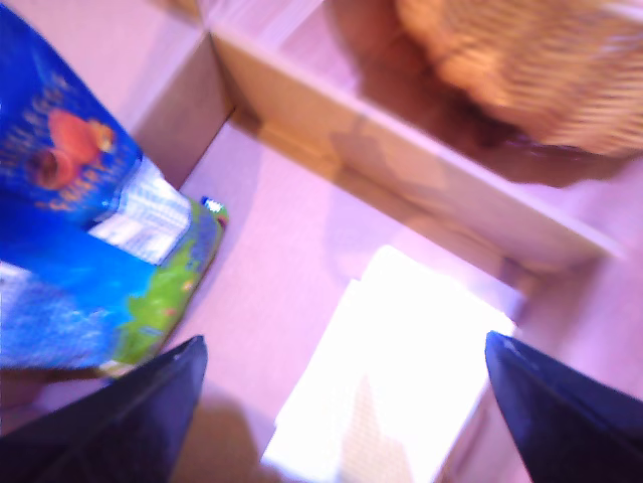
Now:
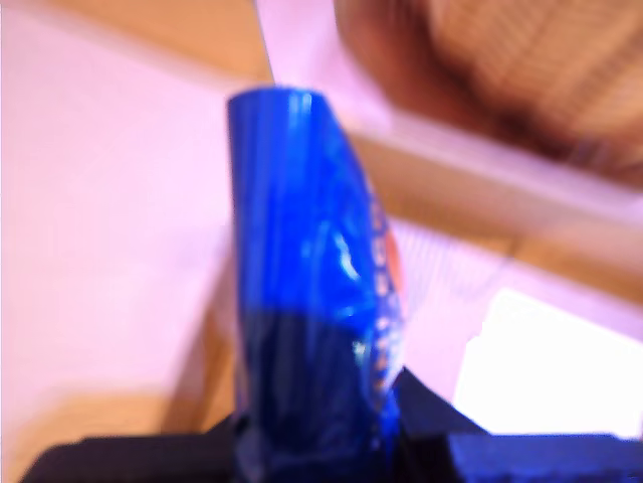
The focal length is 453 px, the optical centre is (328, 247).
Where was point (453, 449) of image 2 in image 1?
on the gripper
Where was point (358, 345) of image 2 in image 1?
moved
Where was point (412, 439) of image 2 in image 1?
on the gripper
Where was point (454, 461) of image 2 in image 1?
on the gripper
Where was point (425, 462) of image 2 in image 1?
on the gripper
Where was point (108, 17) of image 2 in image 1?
out of view
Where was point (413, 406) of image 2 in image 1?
on the gripper
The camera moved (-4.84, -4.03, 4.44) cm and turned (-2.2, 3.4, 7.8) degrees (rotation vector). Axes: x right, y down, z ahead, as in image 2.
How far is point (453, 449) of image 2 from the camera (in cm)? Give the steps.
In image 1: it moves with the camera, so can't triangulate
Depth ≈ 5.5 cm
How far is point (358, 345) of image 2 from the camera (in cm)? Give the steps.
In image 1: it moved, so can't triangulate
Depth ≈ 5.9 cm
